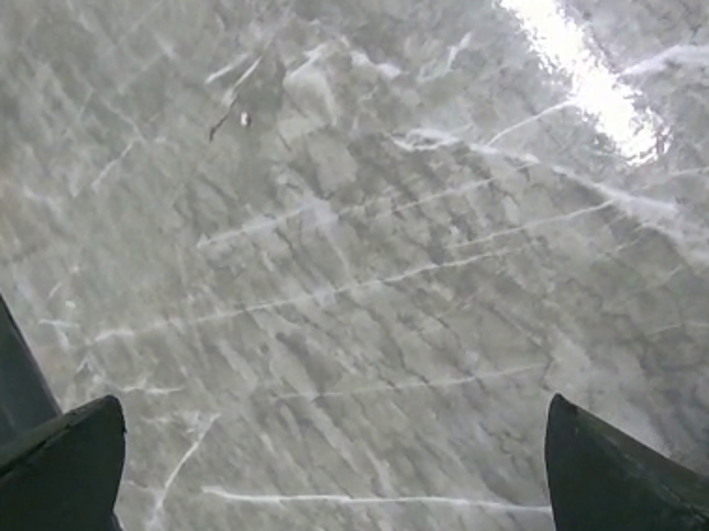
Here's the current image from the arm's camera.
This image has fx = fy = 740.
Depth of point <491, 167> minus depth of point <608, 518>? 86 millimetres.
When you look at this picture and think about how far things are from the camera, which would you say is nearer, point <442, 45> or point <83, 113>? Point <442, 45>.
Is it the case that point <431, 40> is closer to the camera than point <51, 526>? Answer yes or no. No.
How far is point <573, 51> from where the picture was taken? 173 millimetres.
